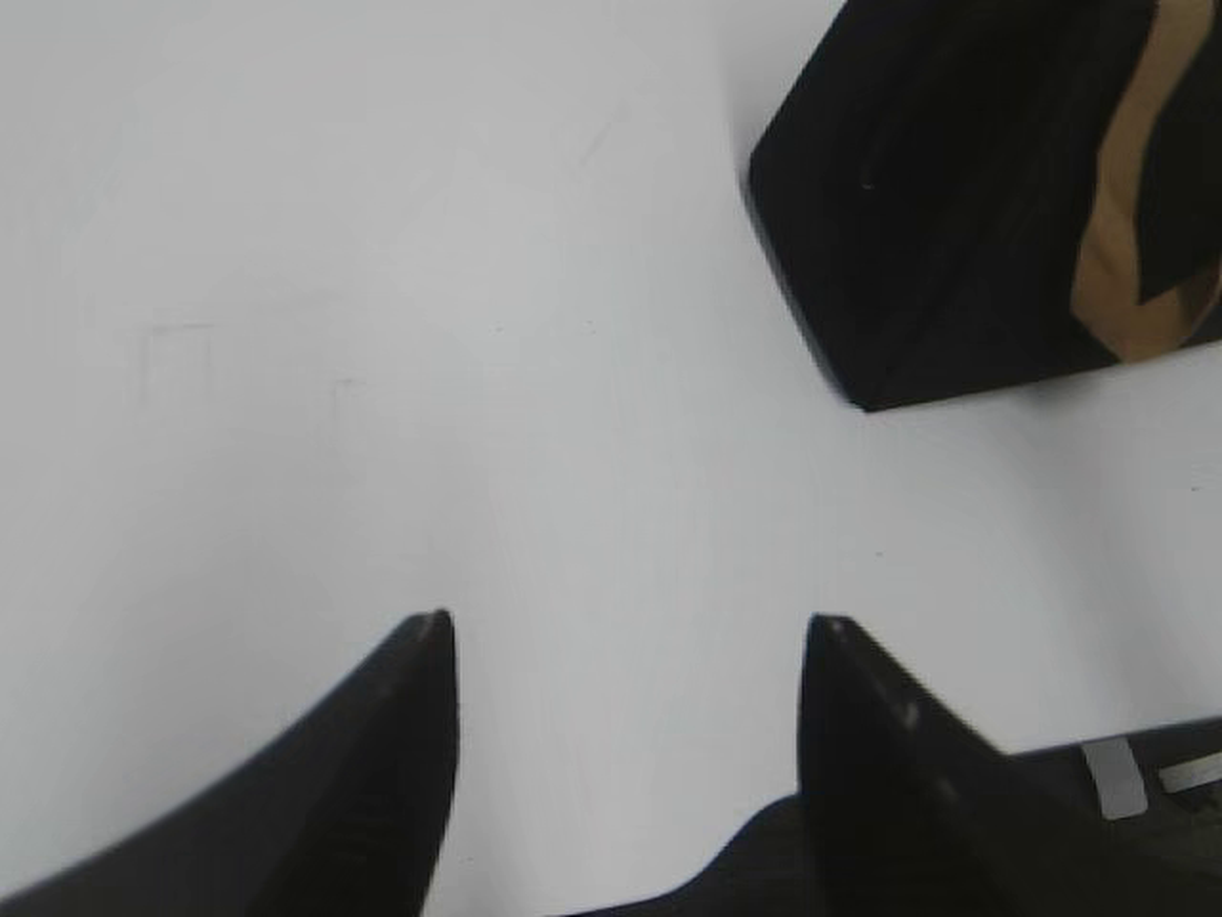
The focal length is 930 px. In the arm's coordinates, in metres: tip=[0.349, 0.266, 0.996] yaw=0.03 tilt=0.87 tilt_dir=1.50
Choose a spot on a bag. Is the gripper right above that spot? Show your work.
Bag: pixel (986, 180)
Going straight down, the gripper lands at: (533, 860)
Gap right in the image ≈ 0.148 m
Gap up in the image ≈ 0.220 m
Image right, in the arm's axes = (cos(yaw), sin(yaw)) = (cos(0.03), sin(0.03)) = (1.000, 0.030)
Image up, in the arm's axes = (-sin(yaw), cos(yaw)) = (-0.030, 1.000)
Move = gap right × image right + gap up × image up = 0.148 × (1.000, 0.030) + 0.220 × (-0.030, 1.000) = (0.141, 0.224) m
Target = tip + move = (0.349, 0.266) + (0.141, 0.224) = (0.490, 0.490) m
Distance to move = √(0.141² + 0.224²) = 0.265 m
Lined up (within 0.02 m)? 0.265 ≥ 0.02, so no
